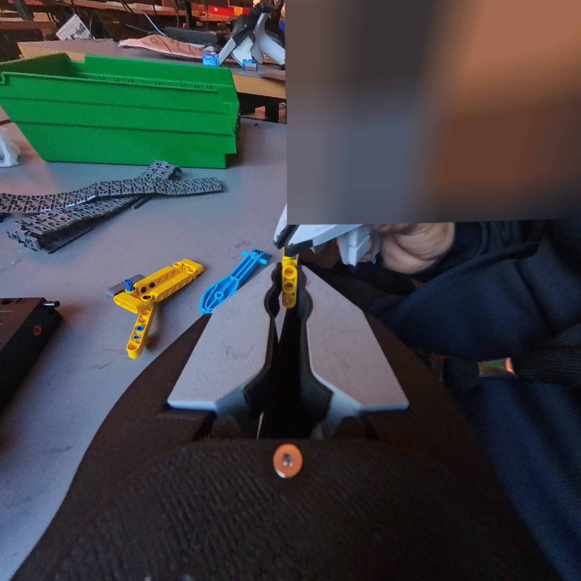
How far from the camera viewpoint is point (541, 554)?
4.2cm

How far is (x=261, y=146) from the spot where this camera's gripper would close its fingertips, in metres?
0.43

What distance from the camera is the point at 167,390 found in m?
0.07

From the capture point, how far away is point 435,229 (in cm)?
20.6

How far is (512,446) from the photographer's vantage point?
11.6cm

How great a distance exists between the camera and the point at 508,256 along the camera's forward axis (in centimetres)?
21.0

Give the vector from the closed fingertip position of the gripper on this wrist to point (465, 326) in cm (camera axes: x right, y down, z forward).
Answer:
(12.8, 4.1, 2.6)

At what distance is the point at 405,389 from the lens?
0.07 metres

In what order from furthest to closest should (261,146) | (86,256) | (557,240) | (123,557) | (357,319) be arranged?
(261,146)
(86,256)
(557,240)
(357,319)
(123,557)

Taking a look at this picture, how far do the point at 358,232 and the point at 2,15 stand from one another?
2.63m

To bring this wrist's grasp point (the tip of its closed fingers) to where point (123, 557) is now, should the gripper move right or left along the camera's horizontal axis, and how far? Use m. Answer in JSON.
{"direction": "left", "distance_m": 0.026}

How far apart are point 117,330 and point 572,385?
0.896ft

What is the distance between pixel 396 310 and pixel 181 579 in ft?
0.77

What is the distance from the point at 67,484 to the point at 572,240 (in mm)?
317

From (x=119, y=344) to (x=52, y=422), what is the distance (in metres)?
0.05

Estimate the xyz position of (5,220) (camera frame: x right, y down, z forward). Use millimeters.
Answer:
(-308, -75, 263)

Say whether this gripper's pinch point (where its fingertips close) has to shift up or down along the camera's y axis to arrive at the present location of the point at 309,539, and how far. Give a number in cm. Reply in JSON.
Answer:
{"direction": "down", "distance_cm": 5.6}

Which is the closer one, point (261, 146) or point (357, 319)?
point (357, 319)

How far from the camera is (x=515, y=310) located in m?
0.16

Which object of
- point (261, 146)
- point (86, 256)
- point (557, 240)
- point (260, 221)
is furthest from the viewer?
point (261, 146)

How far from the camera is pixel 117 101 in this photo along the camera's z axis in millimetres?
313

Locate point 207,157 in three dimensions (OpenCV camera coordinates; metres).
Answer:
(-0.129, -0.206, 0.378)

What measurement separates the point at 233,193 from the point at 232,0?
6365mm

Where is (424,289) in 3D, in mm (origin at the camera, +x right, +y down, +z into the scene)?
(124, -1, 227)

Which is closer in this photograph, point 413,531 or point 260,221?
point 413,531

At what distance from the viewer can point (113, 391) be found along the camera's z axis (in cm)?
15.7

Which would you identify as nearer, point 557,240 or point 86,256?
point 557,240
